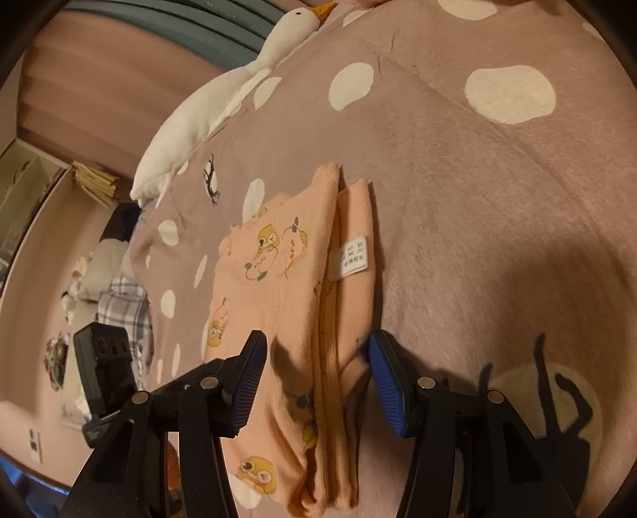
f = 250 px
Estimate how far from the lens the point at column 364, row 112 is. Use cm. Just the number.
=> 18.7
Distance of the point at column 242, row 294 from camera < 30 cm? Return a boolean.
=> True
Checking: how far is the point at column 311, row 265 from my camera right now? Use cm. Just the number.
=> 12.8
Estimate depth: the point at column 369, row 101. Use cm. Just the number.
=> 18.5
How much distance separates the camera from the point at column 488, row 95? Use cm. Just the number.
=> 9.5
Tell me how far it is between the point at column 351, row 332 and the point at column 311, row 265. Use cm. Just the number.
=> 4.0
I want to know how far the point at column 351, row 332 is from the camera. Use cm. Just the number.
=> 11.1
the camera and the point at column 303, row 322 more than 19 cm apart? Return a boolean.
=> False
